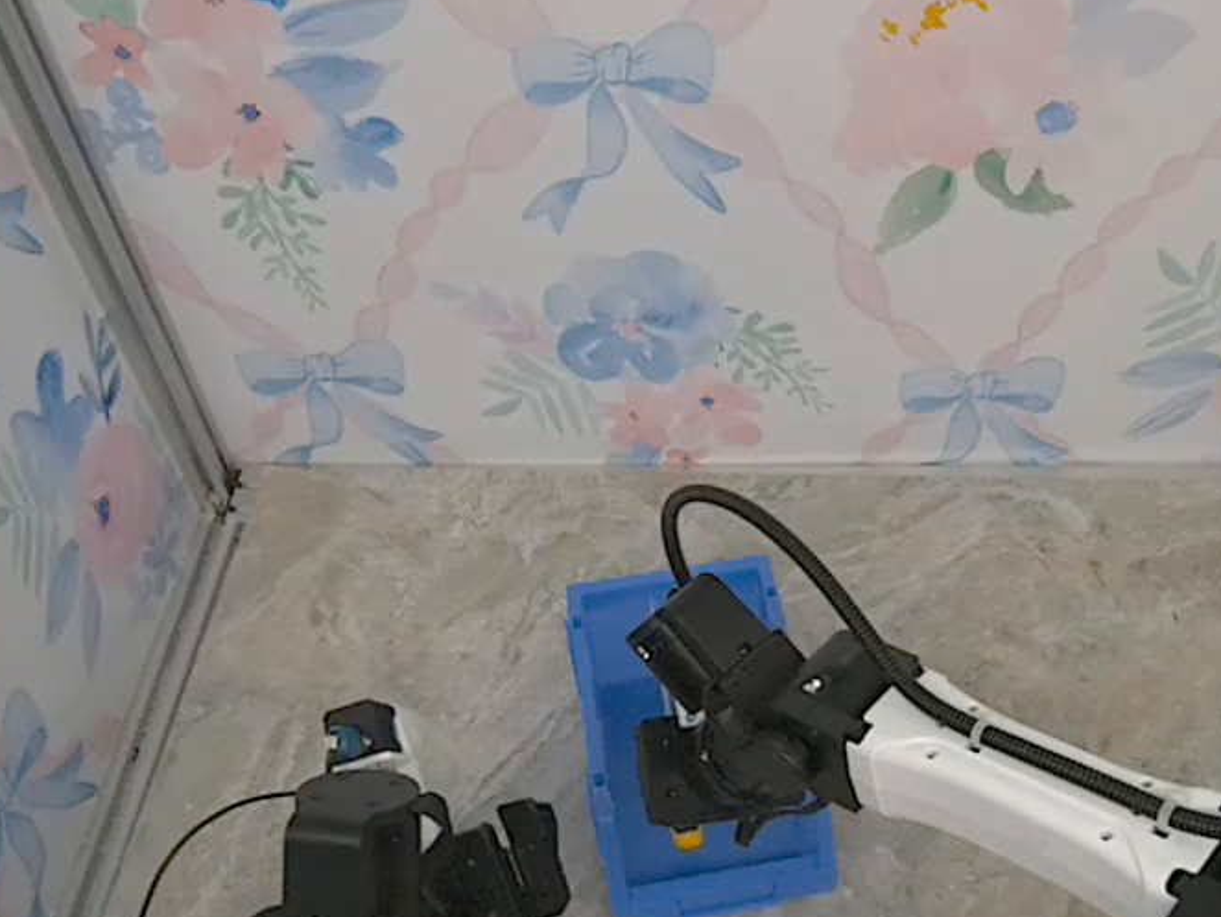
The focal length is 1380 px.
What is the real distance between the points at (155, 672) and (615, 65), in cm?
62.4
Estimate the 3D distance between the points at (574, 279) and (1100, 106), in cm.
42.6
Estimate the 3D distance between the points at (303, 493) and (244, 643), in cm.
17.1
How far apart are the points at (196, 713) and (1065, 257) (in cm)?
77.0
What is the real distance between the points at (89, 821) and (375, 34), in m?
0.627
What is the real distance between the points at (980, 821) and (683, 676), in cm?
19.5
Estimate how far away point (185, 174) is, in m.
1.025
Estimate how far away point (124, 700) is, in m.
1.135
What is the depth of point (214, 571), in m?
1.192
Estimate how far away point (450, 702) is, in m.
1.078
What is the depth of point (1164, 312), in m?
1.133
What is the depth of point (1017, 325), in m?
1.147
